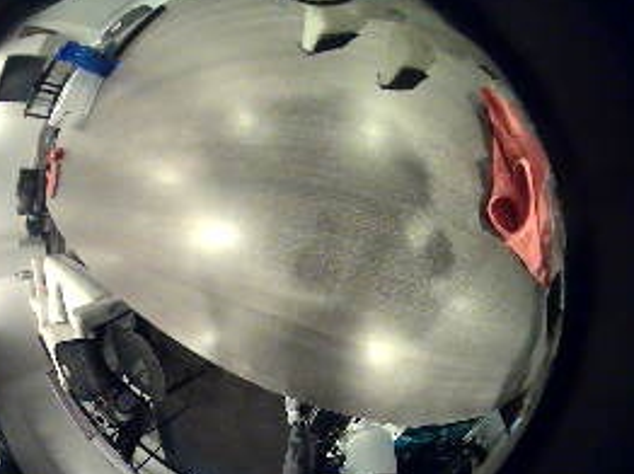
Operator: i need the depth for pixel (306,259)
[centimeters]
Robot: Pixel (306,259) has a depth from the camera of 17.1 cm.
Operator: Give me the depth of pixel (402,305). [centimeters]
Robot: Pixel (402,305) has a depth from the camera of 17.0 cm.
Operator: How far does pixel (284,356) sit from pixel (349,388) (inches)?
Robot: The Euclidean distance from pixel (349,388) to pixel (284,356) measures 3.3 in.
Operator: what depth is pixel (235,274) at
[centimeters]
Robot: Pixel (235,274) is at a depth of 17.0 cm.
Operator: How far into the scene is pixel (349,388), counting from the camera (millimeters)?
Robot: Relative to the camera, pixel (349,388) sits at a depth of 167 mm.
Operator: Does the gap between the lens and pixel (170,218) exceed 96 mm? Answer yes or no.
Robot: Yes.
